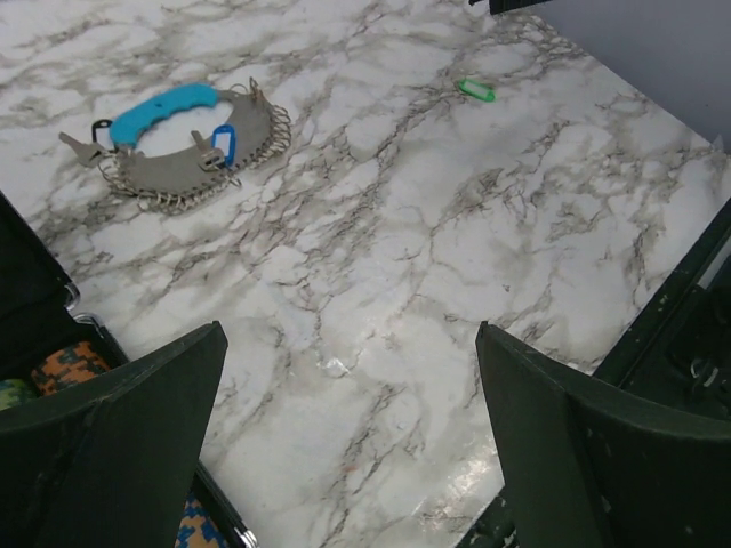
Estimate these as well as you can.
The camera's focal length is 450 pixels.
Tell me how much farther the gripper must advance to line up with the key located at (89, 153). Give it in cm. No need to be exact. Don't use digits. Twenty-eight centimetres
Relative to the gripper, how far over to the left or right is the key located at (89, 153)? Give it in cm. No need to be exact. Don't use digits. Left by twenty-six centimetres
